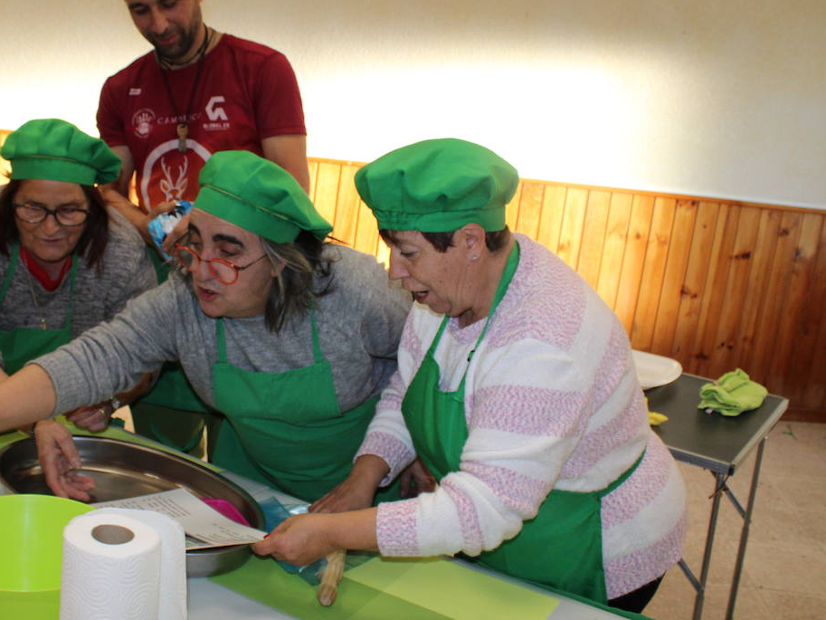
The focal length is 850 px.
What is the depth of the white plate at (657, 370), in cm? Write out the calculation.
Opposite edges: (635, 368), (682, 368)
True span ≈ 15.6 cm
Span in the image = 682 - 635 = 47 px
Depth = focal length · true span / span in the image = 850 · 15.6 / 47 = 282.1 cm
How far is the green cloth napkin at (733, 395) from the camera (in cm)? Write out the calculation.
Opposite edges: (700, 409), (762, 385)
True span ≈ 20.2 cm
Span in the image = √((762 - 700)² + (409 - 385)²) = 66 px
Depth = focal length · true span / span in the image = 850 · 20.2 / 66 = 260.2 cm
